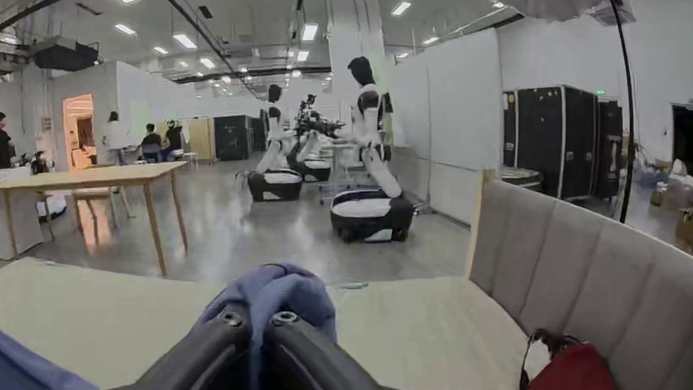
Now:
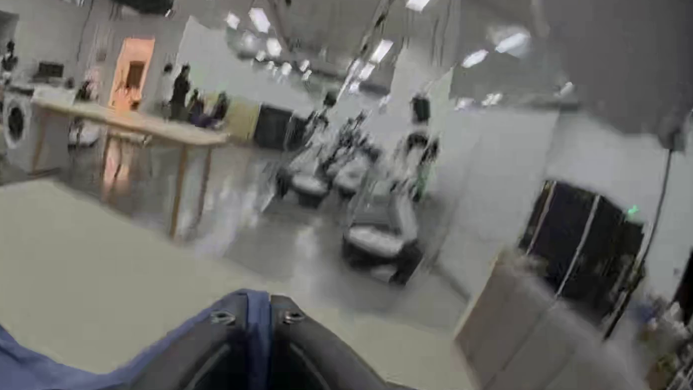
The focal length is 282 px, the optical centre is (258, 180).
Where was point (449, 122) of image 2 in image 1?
[394, 74]
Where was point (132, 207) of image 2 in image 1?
[119, 256]
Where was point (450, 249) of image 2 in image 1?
[438, 190]
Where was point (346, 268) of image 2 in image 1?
[344, 243]
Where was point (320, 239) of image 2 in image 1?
[311, 225]
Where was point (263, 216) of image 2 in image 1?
[250, 223]
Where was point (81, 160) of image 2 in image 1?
[57, 229]
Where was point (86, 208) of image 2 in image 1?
[67, 273]
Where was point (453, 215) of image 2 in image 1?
[430, 158]
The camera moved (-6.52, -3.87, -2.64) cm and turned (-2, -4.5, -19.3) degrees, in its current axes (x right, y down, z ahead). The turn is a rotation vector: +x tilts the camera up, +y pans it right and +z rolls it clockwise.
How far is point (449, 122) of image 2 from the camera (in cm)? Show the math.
Same point in image 1: (394, 74)
Lens distortion: too large to triangulate
Depth by eye ≈ 310.1 cm
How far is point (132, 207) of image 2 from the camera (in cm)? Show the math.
Same point in image 1: (119, 256)
Lens distortion: too large to triangulate
Depth by eye ≈ 237.3 cm
